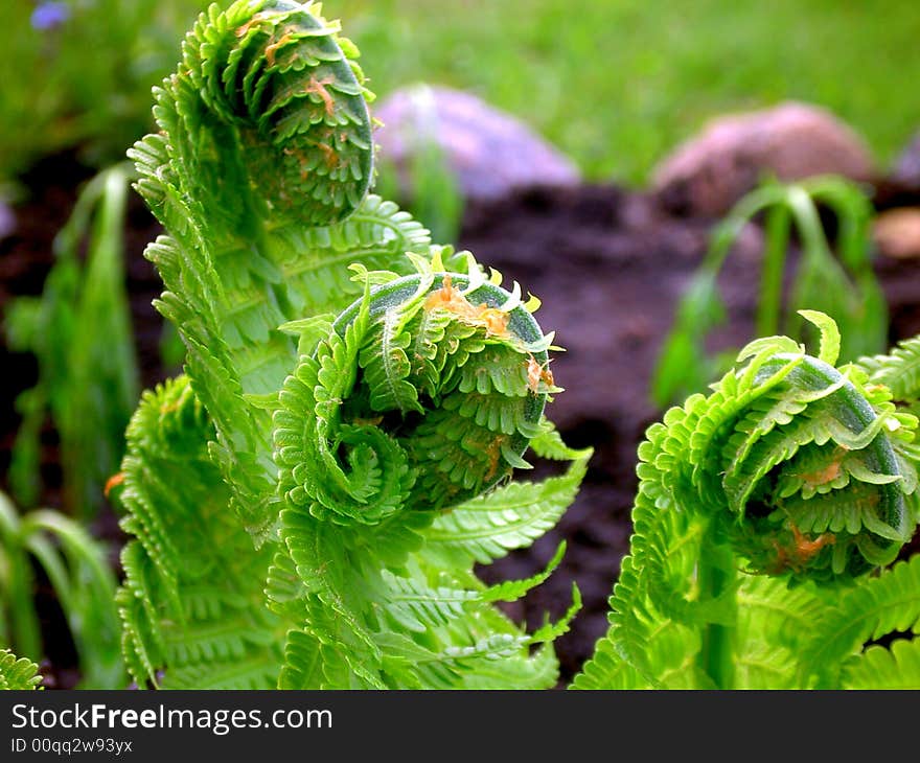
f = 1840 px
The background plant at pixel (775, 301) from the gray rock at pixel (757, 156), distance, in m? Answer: 0.535 m
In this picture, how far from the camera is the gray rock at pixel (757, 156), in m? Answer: 1.425 m
